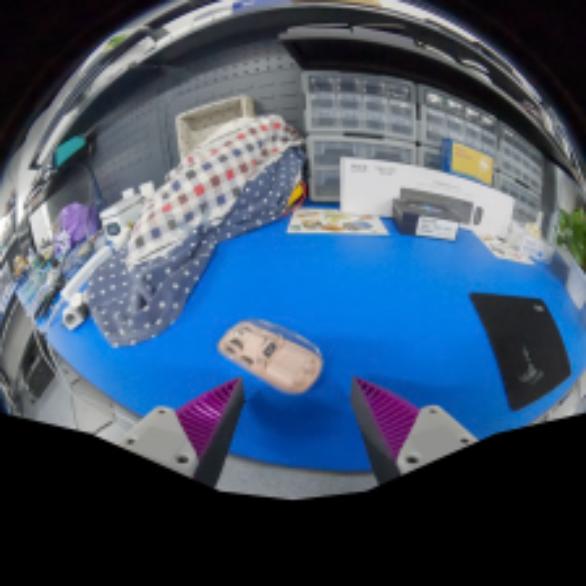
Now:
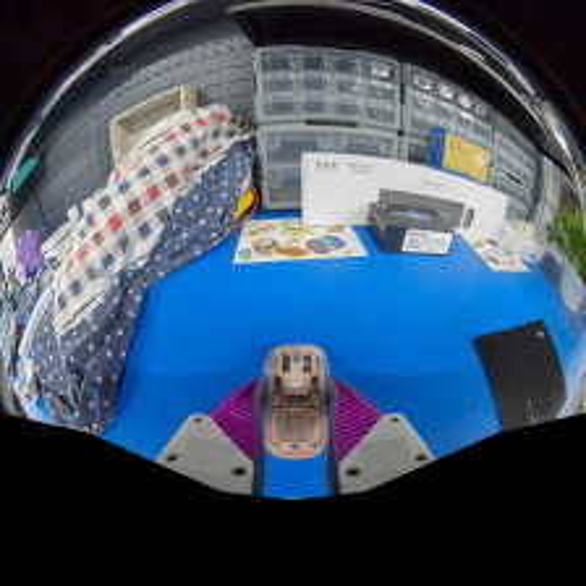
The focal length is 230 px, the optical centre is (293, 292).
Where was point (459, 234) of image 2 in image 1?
[469, 229]
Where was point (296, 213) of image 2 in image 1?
[336, 205]
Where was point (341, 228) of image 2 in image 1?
[370, 217]
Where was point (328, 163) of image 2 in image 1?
[360, 166]
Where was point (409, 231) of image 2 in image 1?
[421, 217]
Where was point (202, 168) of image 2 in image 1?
[266, 162]
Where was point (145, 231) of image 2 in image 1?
[221, 200]
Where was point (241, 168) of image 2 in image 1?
[295, 166]
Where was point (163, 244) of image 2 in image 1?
[233, 213]
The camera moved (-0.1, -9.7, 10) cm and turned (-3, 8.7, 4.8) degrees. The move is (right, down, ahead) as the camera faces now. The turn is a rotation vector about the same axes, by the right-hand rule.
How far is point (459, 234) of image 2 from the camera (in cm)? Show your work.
Match in image 1: (469, 229)
Lens distortion: too large to triangulate
Depth ≈ 42.3 cm
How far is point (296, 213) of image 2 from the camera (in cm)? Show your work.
Match in image 1: (336, 205)
Lens distortion: too large to triangulate
Depth ≈ 47.4 cm
